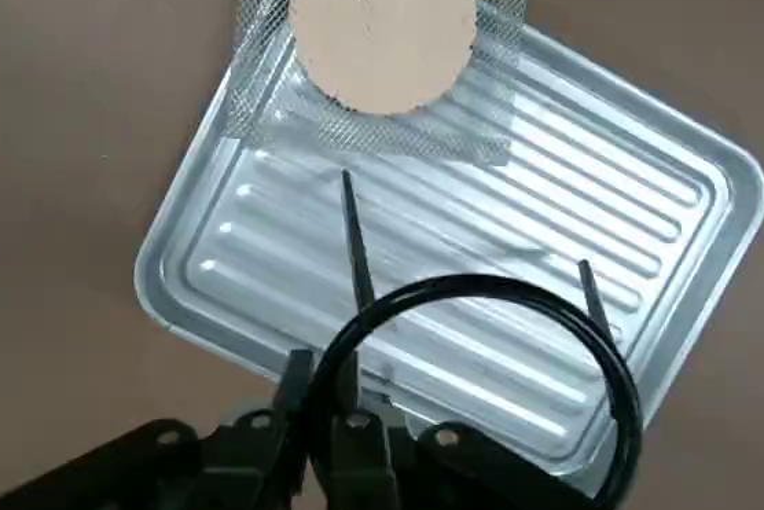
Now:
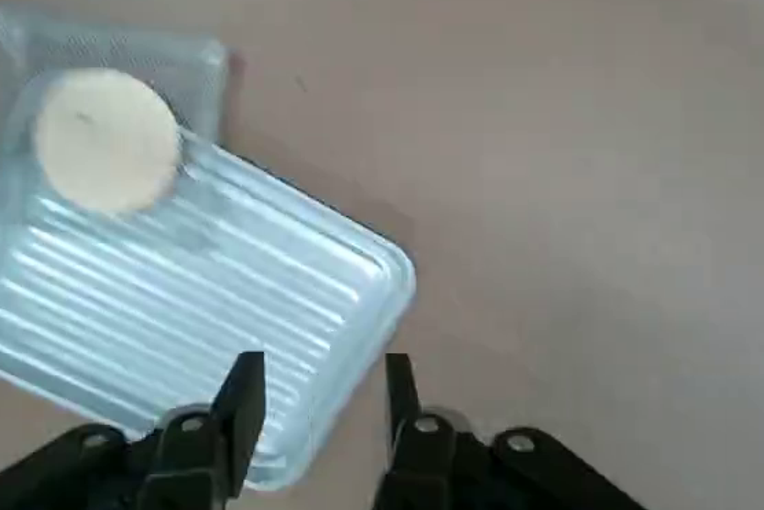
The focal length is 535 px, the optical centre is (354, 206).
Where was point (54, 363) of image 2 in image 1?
[280, 335]
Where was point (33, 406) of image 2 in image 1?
[246, 399]
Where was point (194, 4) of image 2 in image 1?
out of view
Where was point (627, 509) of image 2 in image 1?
on the gripper
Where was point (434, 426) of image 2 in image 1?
on the gripper
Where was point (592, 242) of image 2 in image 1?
out of view
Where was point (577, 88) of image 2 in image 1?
out of view
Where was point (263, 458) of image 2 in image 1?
[553, 462]
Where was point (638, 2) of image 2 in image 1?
out of view
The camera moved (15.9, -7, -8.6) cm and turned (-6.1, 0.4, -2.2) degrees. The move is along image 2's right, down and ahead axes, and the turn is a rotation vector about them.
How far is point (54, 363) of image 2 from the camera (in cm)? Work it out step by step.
In image 1: (280, 335)
Lens distortion: small
Corrected for the turn = (280, 335) rotated by (6.1, -0.4, 2.2) degrees = (274, 273)
Disparity in x = 274 - 54 = 220 px
Pixels from centre = 274 - 354 = -80 px
Depth = (focal length * move right - pixels from centre * move ahead) / disparity = (535 * 15.9 - (-80) * (-8.6)) / 220 = (8506.5 - 688) / 220 = 7818.5 / 220 = 35.5 cm
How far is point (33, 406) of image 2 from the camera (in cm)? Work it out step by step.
In image 1: (246, 399)
Lens distortion: small
Corrected for the turn = (246, 399) rotated by (6.1, -0.4, 2.2) degrees = (240, 333)
Disparity in x = 240 - 33 = 207 px
Pixels from centre = 240 - 354 = -114 px
Depth = (focal length * move right - pixels from centre * move ahead) / disparity = (535 * 15.9 - (-114) * (-8.6)) / 207 = (8506.5 - 980.4) / 207 = 7526.1 / 207 = 36.4 cm
